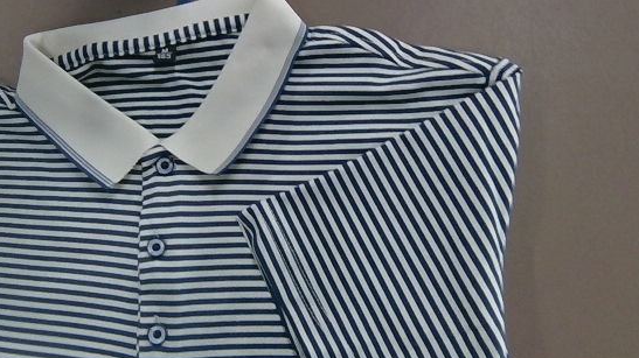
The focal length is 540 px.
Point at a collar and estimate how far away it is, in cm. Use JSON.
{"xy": [105, 142], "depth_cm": 33.8}
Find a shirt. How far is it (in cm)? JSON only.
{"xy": [228, 212], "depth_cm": 32.5}
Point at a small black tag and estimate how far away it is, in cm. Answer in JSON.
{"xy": [165, 55], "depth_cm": 34.3}
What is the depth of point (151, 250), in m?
0.316
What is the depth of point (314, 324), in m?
0.294
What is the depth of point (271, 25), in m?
0.337
